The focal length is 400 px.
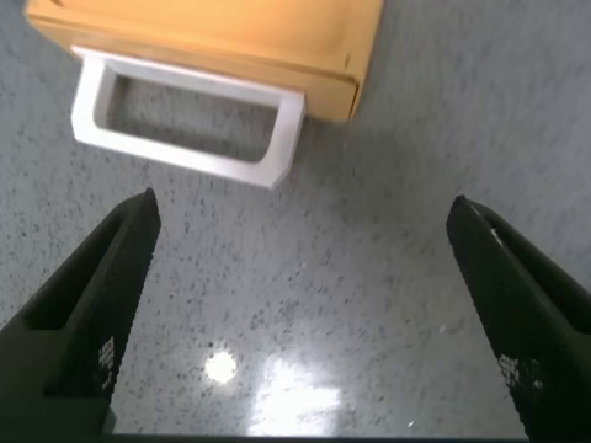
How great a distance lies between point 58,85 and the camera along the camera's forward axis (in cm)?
29.4

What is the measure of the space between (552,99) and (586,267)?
4.46 inches

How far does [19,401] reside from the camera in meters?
0.058

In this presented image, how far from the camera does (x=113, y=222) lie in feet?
0.329

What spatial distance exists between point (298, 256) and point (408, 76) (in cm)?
14.5

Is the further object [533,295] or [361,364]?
[361,364]

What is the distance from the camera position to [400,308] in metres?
0.273

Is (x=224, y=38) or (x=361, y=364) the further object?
(x=361, y=364)

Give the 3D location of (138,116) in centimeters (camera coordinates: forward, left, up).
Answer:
(29.0, 11.6, 7.8)

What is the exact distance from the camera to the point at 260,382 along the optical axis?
276 mm

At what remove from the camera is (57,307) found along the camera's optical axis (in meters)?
0.078

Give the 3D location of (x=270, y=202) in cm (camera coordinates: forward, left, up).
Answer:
(28.1, 1.8, 1.3)

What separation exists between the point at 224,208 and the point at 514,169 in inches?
7.78

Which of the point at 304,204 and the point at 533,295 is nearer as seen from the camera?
the point at 533,295

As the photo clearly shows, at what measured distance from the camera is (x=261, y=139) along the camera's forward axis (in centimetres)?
28.3

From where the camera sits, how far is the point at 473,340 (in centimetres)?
27.0

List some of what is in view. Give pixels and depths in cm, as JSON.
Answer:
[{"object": "handle", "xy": [190, 117], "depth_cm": 28.7}]

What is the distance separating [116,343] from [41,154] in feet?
0.875
